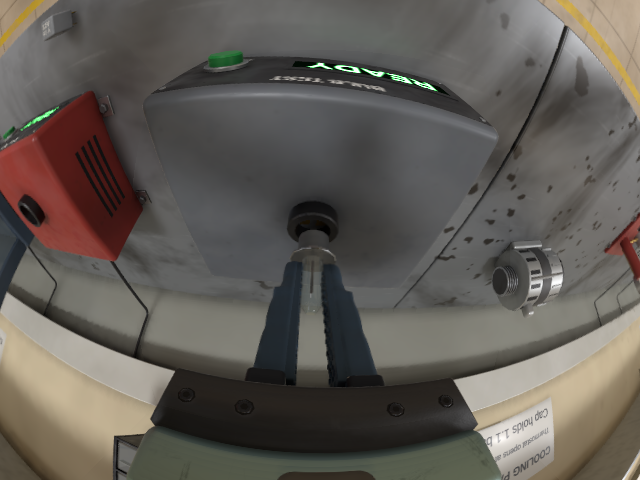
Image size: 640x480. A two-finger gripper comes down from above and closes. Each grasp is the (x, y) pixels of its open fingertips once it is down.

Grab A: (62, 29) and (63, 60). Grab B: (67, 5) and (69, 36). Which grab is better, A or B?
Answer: B

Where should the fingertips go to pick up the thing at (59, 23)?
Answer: [[60, 41], [75, 0]]

